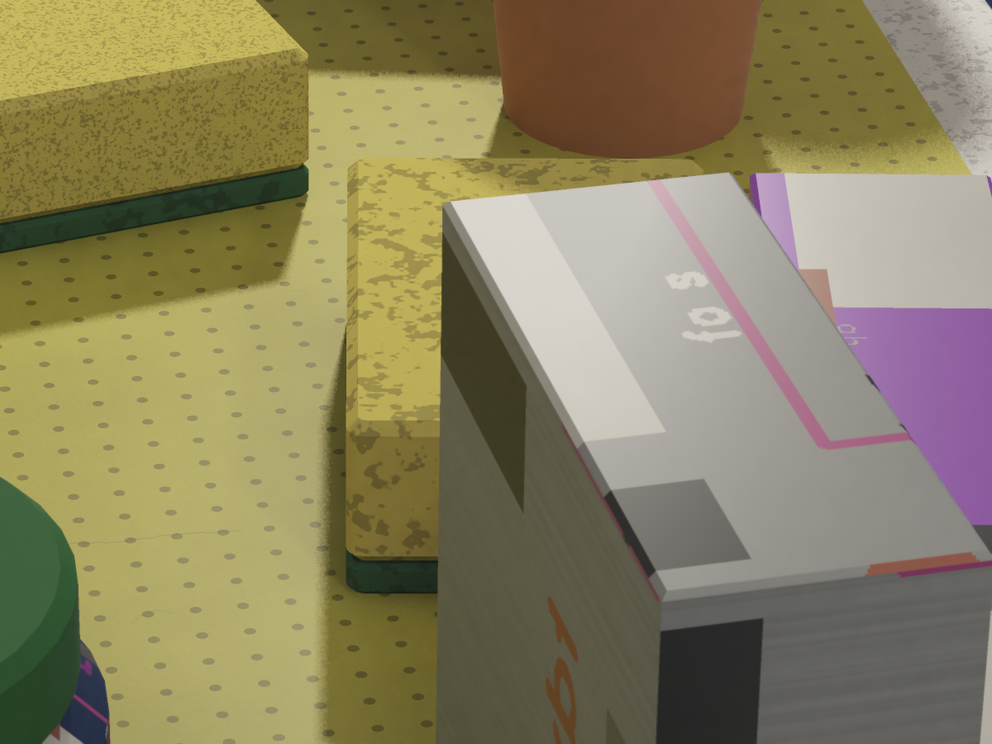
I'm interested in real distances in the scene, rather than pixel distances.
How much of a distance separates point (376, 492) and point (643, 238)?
0.23 meters

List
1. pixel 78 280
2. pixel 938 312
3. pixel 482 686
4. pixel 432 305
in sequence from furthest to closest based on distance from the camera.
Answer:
pixel 78 280, pixel 432 305, pixel 938 312, pixel 482 686

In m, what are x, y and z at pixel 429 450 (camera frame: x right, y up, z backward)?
(-0.011, -0.013, -0.758)

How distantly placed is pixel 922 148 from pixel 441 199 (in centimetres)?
13.8

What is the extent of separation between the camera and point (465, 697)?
0.56m

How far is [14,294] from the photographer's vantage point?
2.835ft

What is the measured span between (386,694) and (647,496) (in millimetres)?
264

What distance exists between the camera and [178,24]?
2.939 ft

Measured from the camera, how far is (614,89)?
91.0 cm

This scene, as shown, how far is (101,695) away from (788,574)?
10.4 cm

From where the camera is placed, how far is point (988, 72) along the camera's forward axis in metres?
0.96

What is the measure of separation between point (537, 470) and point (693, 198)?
5.0cm

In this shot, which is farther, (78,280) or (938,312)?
(78,280)

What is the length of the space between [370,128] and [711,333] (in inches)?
16.41

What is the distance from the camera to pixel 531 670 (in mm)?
529

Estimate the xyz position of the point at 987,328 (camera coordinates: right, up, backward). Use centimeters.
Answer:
(7.2, 0.6, -66.8)

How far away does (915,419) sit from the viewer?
0.64 metres

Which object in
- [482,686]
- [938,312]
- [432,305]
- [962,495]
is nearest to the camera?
[482,686]

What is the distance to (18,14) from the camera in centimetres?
89.8

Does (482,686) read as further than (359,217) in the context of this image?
No

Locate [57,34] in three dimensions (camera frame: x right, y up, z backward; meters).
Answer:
(-0.086, 0.066, -0.891)

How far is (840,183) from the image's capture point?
0.71 meters
